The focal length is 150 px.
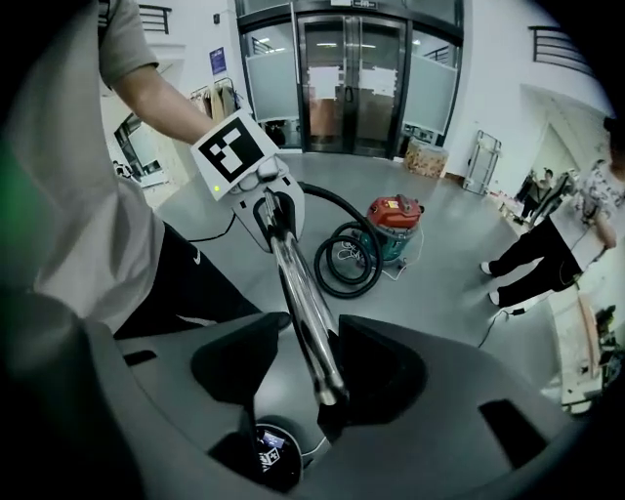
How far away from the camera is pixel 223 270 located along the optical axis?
1.009m

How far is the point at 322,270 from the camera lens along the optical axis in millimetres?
996

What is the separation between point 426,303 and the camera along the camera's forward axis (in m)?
0.796

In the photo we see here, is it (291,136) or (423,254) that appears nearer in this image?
(423,254)

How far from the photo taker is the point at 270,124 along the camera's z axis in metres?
2.366

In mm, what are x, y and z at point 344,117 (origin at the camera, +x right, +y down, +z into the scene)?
(610, -2195, 2053)

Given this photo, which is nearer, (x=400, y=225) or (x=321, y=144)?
(x=400, y=225)

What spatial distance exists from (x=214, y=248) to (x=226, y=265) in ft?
0.806

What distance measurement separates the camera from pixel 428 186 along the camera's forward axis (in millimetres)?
1820

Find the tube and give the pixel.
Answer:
[298, 283]

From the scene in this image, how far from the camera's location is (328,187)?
67.34 inches

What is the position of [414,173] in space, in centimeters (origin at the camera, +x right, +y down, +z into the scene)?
(181.3, -122.7, 207.8)

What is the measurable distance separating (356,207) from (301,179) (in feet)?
2.911

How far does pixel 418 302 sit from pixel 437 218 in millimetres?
1126

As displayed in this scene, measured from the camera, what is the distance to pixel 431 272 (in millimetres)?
935

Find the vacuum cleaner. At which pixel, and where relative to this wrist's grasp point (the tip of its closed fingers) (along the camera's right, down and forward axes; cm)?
[396, 219], offset (47.4, -18.9, 60.6)

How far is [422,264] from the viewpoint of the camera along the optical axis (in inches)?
38.89

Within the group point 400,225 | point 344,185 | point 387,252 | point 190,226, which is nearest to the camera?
point 400,225

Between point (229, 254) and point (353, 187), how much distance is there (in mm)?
1531
